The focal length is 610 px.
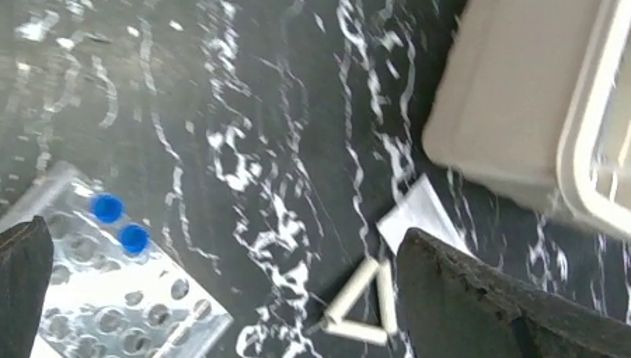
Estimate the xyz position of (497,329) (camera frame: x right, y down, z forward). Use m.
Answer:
(0.027, 0.023, 0.099)

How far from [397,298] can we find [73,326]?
0.242 metres

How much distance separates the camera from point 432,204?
47.5cm

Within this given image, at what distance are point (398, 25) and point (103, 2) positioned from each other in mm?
214

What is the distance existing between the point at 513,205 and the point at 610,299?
17.3cm

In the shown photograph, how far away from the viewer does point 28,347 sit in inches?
5.10

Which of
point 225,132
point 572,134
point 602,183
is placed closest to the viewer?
point 572,134

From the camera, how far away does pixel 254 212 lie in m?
0.395

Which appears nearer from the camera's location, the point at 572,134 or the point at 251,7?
the point at 572,134

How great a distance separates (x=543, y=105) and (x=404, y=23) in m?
0.128

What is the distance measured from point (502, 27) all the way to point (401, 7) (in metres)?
0.070

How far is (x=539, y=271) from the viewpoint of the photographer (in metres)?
0.558

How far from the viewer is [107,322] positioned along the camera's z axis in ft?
1.092

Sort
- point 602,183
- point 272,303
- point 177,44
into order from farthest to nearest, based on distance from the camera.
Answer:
point 602,183 → point 272,303 → point 177,44

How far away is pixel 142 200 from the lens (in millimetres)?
353

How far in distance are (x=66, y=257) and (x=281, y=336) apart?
161 millimetres

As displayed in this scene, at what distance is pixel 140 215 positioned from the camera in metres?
0.353

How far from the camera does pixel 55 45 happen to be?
1.034 feet

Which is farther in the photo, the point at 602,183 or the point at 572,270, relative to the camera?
the point at 572,270

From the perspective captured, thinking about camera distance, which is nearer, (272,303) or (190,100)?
(190,100)

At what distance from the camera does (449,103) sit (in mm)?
448

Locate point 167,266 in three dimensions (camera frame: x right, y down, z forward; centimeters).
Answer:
(-8.9, 5.2, 35.5)

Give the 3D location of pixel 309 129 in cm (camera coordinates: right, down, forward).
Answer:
(-0.6, -3.3, 41.2)
